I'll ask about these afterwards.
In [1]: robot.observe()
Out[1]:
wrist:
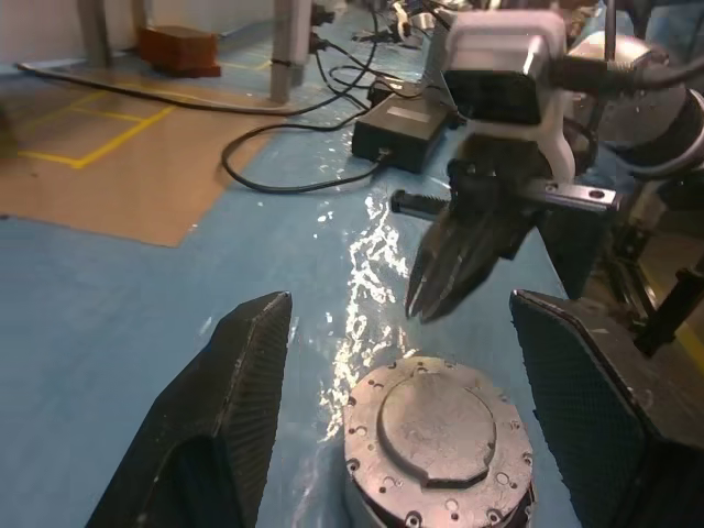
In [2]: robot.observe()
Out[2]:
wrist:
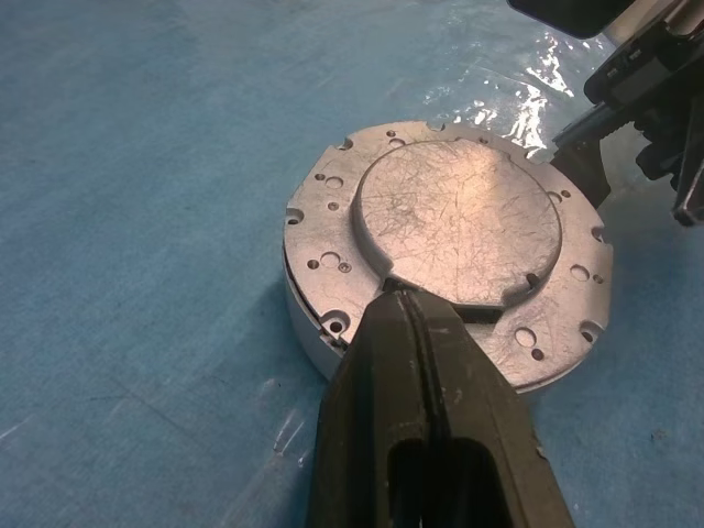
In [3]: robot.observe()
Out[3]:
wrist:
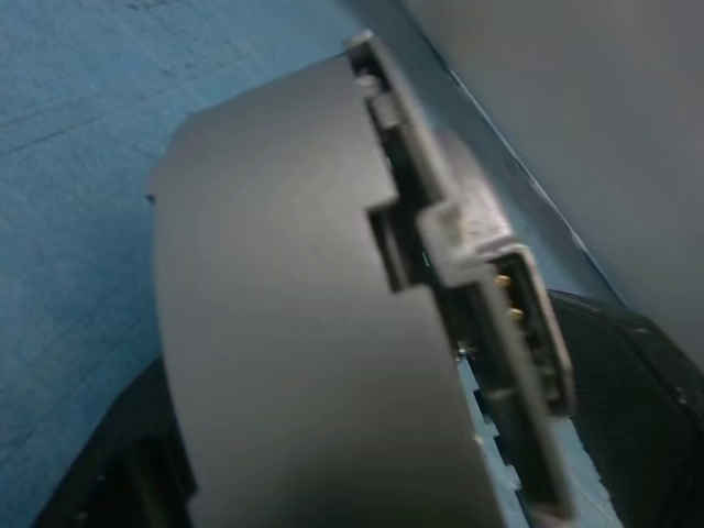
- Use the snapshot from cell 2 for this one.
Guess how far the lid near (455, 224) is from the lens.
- 11.4 cm
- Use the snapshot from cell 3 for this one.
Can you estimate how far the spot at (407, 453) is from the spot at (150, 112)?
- 12.8 cm
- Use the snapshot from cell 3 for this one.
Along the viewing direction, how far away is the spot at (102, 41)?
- 13.5 cm
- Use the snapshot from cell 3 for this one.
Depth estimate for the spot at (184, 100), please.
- 14.8 cm
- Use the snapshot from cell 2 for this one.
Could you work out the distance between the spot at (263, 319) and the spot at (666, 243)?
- 17.9 cm
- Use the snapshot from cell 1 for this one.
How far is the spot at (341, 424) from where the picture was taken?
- 25.6 cm
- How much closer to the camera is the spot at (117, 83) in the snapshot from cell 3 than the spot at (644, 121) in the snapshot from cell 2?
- 3.5 cm
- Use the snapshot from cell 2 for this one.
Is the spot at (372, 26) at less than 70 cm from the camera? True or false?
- true
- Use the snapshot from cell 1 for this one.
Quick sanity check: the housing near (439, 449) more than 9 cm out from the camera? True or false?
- true
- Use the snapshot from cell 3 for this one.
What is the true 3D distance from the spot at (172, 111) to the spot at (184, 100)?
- 1.0 cm
